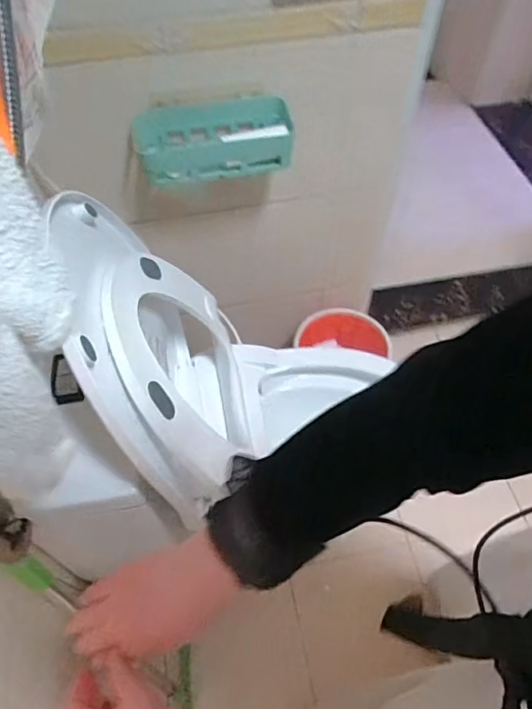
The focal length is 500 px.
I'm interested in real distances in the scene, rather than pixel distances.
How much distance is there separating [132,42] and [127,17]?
1.32 inches

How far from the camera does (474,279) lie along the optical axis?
1.670m

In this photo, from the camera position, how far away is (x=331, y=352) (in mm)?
1030

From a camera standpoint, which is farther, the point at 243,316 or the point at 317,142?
the point at 243,316

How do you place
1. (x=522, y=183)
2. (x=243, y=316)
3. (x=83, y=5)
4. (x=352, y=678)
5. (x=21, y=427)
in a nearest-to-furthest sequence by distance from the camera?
1. (x=21, y=427)
2. (x=83, y=5)
3. (x=352, y=678)
4. (x=243, y=316)
5. (x=522, y=183)

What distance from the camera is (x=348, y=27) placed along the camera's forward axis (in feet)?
2.489

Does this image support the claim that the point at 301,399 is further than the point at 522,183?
No

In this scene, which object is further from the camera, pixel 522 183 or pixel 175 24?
pixel 522 183

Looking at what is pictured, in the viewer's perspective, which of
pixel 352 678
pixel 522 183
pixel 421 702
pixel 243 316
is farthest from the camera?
pixel 522 183

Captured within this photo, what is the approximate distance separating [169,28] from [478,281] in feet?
4.260

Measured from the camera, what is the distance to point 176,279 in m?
0.737

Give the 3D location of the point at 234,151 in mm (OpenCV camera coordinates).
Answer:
(-49, -318, 777)

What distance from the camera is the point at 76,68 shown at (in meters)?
0.734

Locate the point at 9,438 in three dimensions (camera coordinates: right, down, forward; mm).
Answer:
(-127, 42, 247)

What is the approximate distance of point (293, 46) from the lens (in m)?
0.776

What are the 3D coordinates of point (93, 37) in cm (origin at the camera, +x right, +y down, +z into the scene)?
(-25.0, -46.0, 72.0)

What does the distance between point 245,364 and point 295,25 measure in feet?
1.901

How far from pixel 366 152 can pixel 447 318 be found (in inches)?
22.88

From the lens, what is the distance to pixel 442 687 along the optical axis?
0.492 m

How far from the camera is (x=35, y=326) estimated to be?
24.9cm

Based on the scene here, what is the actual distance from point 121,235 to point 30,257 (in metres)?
0.441

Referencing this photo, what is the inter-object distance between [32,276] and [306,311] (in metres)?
1.062

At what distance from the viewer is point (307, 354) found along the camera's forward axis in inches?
40.96
